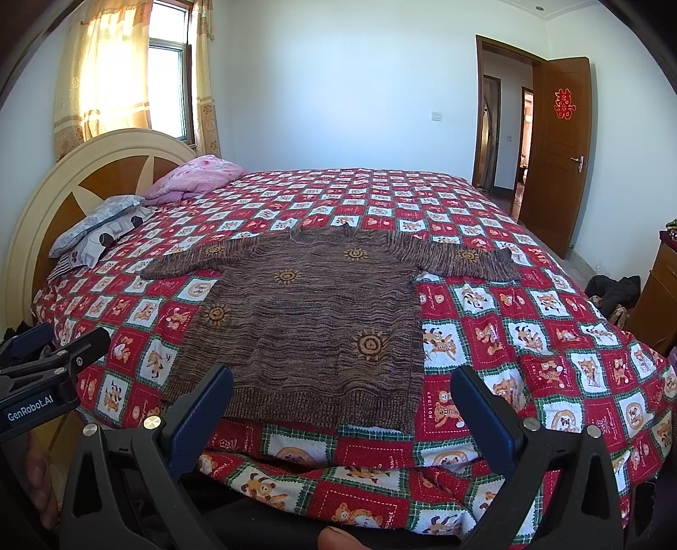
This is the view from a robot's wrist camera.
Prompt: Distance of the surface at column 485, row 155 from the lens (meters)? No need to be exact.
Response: 3.18 m

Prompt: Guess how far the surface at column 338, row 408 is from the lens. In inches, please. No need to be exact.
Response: 11 in

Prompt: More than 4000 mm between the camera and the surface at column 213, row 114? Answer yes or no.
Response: no

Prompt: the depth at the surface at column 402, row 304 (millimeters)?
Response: 397 mm

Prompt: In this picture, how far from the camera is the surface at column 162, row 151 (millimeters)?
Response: 1195 mm

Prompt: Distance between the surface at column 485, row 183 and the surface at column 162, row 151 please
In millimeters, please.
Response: 4184 mm

